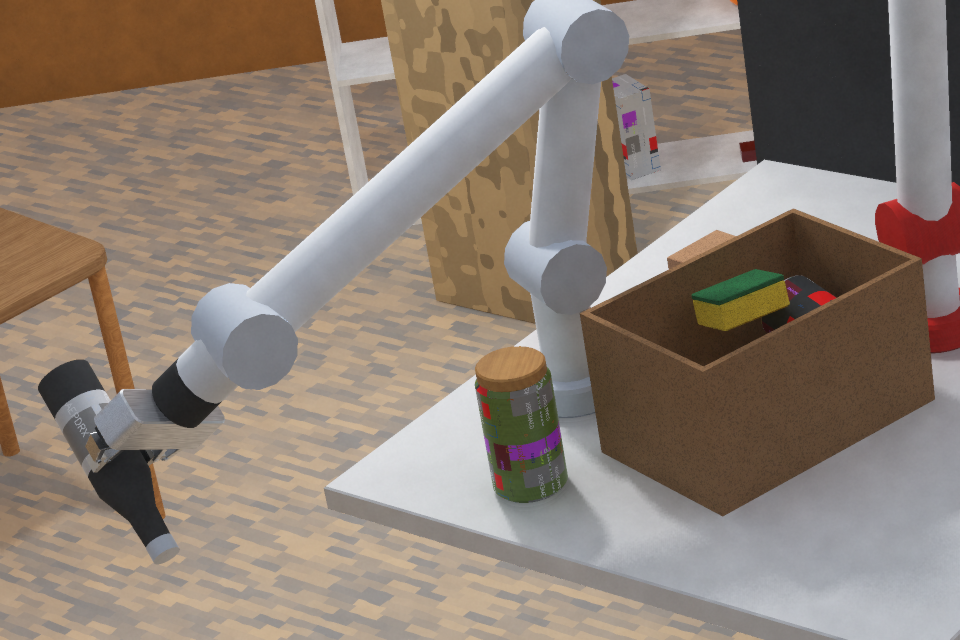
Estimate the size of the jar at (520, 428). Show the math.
Real size ≈ 16.3 cm
Opposite edges: (507, 347), (533, 501)
Apparent size = √((533 − 507)² + (501 − 347)²) = 156 px
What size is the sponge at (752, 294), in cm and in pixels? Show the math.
Real size ≈ 9.9 cm
Opposite edges: (696, 317), (784, 282)
Apparent size = √((784 − 696)² + (317 − 282)²) = 95 px
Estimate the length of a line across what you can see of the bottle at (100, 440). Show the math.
Real size ≈ 23.6 cm
Opposite edges: (58, 367), (169, 559)
Apparent size = √((169 − 58)² + (559 − 367)²) = 222 px
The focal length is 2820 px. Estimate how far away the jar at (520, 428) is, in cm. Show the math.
Depth = focal length × real size ÷ apparent size = 2820 × 16.3 ÷ 156 = 294.7 cm
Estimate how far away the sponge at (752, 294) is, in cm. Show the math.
Depth = focal length × real size ÷ apparent size = 2820 × 9.9 ÷ 95 = 293.9 cm
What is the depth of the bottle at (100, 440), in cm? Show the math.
Depth = focal length × real size ÷ apparent size = 2820 × 23.6 ÷ 222 = 299.8 cm
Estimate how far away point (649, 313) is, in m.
2.992
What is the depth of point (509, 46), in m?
4.414
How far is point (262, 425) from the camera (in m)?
4.514
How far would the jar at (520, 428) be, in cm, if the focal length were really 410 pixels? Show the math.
Depth = focal length × real size ÷ apparent size = 410 × 16.3 ÷ 156 = 42.8 cm
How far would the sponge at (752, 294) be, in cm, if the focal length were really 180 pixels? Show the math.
Depth = focal length × real size ÷ apparent size = 180 × 9.9 ÷ 95 = 18.8 cm
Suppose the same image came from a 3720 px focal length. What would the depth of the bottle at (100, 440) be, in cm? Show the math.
Depth = focal length × real size ÷ apparent size = 3720 × 23.6 ÷ 222 = 395.5 cm
